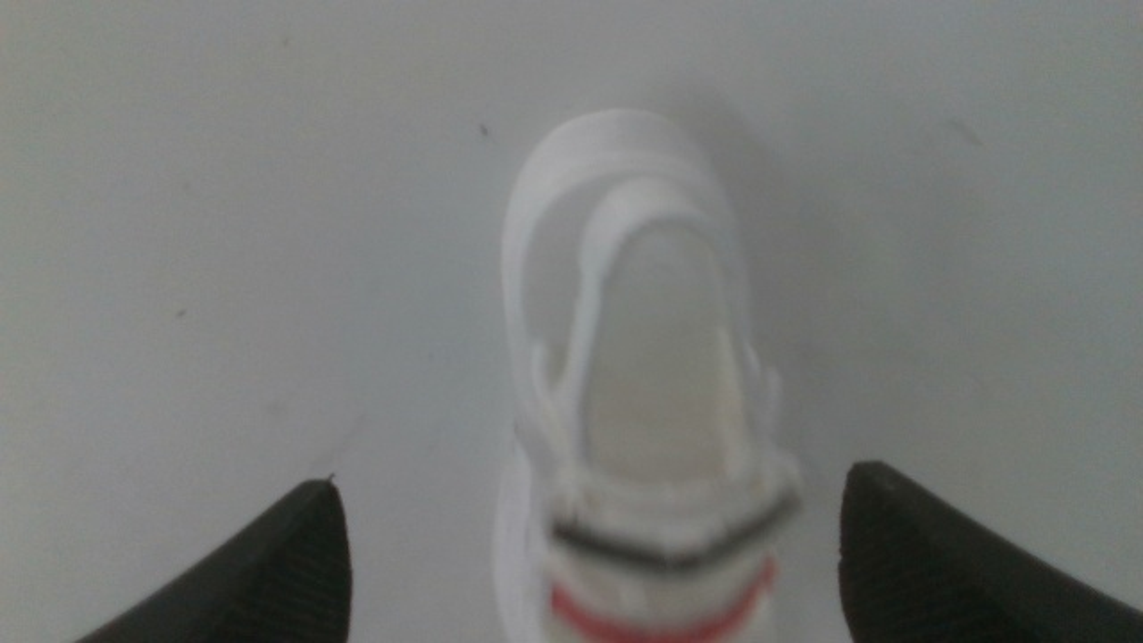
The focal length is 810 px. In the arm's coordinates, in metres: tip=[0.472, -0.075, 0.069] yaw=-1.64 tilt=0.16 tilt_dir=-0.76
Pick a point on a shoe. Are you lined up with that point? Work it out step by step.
Shoe: at (645, 358)
Spot straight below the gripper: (567, 393)
Gap right in the image ≈ 0.018 m
Gap up in the image ≈ 0.007 m
Image right, in the arm's axes = (cos(yaw), sin(yaw)) = (cos(-1.64), sin(-1.64)) = (-0.069, -0.998)
Image up, in the arm's axes = (-sin(yaw), cos(yaw)) = (0.998, -0.069)
Move = gap right · image right + gap up · image up = 0.018 · (-0.069, -0.998) + 0.007 · (0.998, -0.069) = (0.006, -0.018) m
Goal = tip + move = (0.472, -0.075) + (0.006, -0.018) = (0.478, -0.093) m
Length of the move = √(0.006² + (-0.018)²) = 0.019 m
Lined up (within 0.02 m)? 0.019 < 0.02, so yes
